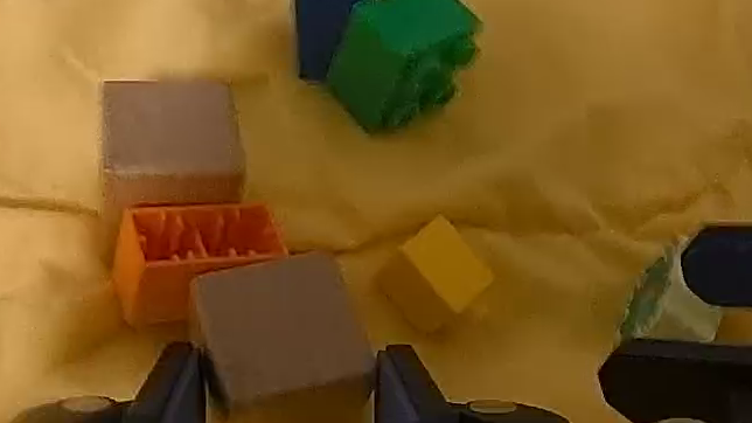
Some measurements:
Which way, right or left, should the view swing so the shot moves off the orange brick at pixel 199,259 and onto the small yellow brick at pixel 436,274?
Right.
Which side of the orange brick at pixel 199,259 needs a block so the small yellow brick at pixel 436,274 can't slide sideways into it, left or right, from the camera's view?
Right.
